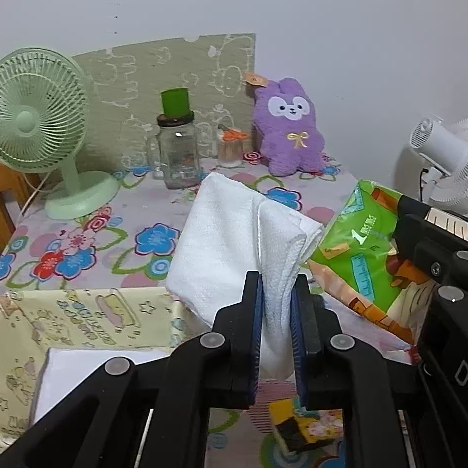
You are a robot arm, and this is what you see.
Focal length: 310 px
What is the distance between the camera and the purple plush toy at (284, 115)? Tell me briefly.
I'd say 0.61 m.
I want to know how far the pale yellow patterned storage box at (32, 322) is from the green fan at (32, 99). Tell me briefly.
It's about 0.32 m.
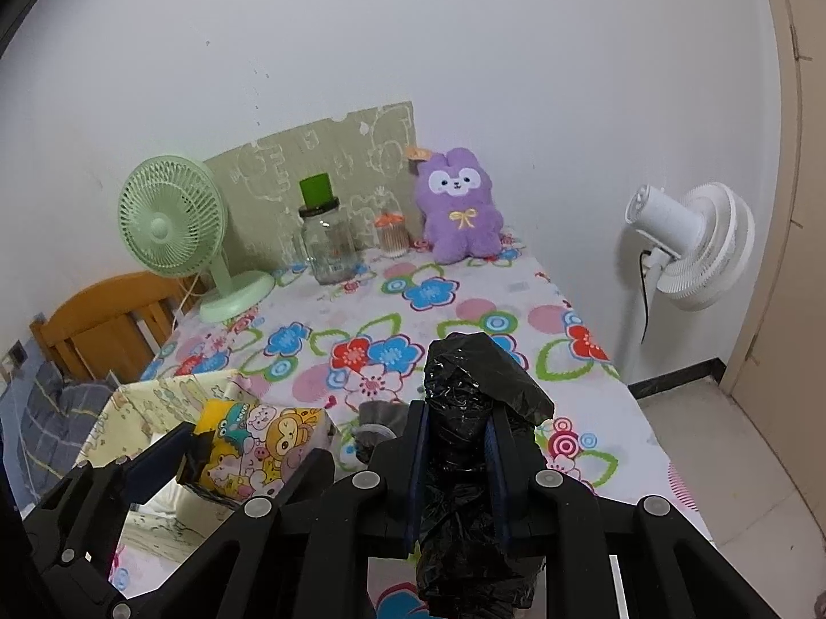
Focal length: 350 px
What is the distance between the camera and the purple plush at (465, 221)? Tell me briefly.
I'd say 0.57 m.
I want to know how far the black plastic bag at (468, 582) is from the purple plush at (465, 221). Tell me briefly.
It's about 0.54 m.
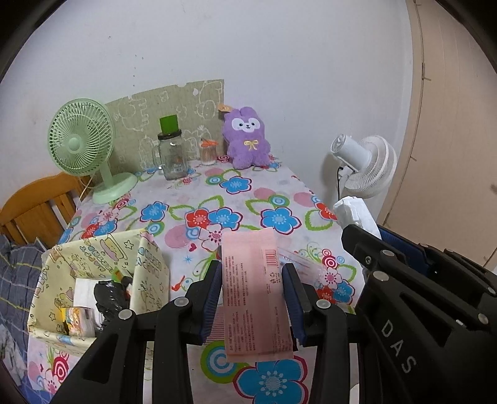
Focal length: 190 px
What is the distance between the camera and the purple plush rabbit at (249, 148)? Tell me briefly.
I'd say 0.54 m.
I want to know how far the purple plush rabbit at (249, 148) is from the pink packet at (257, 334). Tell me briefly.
It's about 0.53 m.
